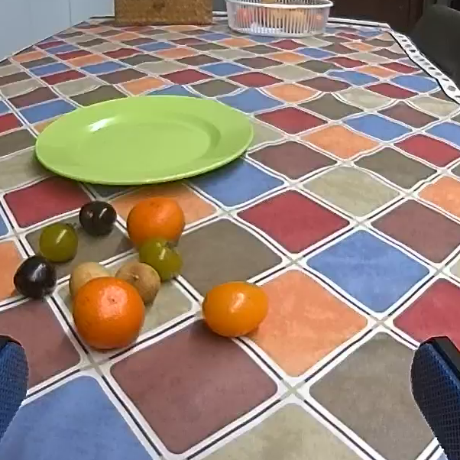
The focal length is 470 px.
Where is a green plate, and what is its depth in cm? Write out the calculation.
Position in the image: (144, 139)
Edge pixels: (35, 140), (253, 140)
Size in pixels = 253 − 35 = 218 px
Real size ≈ 21.7 cm
Distance = focal length × real size ÷ size in pixels = 470 × 21.7 ÷ 218 = 46.8 cm
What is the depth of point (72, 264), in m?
0.31
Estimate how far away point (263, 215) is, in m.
0.37
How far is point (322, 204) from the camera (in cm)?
38.2
